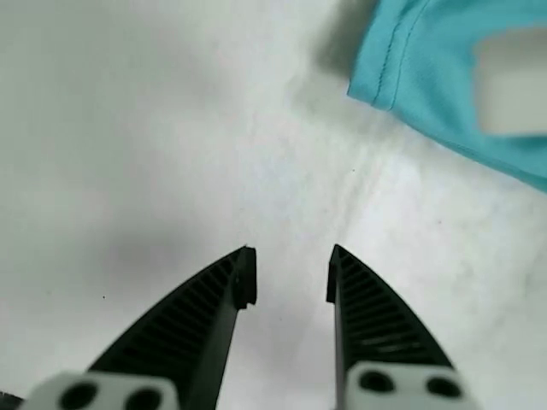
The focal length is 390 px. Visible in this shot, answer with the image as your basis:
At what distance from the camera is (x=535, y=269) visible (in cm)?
20.1

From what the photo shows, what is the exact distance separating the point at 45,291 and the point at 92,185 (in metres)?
0.074

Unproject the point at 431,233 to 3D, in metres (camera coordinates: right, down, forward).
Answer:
(0.081, 0.015, 0.199)

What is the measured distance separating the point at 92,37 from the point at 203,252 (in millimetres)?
119

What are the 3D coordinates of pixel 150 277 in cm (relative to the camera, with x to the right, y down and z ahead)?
(-6.9, 4.0, 21.8)

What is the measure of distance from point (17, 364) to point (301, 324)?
0.593 ft

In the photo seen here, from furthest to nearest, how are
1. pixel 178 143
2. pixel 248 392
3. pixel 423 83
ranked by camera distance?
pixel 248 392, pixel 178 143, pixel 423 83

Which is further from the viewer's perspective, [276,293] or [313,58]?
[276,293]

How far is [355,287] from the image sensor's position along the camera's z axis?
0.109 m

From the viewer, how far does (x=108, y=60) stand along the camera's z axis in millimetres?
186

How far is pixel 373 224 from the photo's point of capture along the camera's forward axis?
0.654 feet

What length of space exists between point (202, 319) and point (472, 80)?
0.482 feet

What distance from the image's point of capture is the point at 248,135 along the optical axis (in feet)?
0.627

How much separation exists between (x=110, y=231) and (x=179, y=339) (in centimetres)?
14.0

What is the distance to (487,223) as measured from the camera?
196mm

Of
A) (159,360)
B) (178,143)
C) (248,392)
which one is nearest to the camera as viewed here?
(159,360)

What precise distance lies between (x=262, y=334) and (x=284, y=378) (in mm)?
32

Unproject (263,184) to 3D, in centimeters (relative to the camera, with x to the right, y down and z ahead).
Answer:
(-0.5, -1.1, 19.7)

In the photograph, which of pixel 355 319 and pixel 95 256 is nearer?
pixel 355 319

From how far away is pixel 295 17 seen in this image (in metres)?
0.174

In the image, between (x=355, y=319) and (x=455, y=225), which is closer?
(x=355, y=319)

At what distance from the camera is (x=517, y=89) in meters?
0.176

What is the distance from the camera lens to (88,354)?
0.776ft
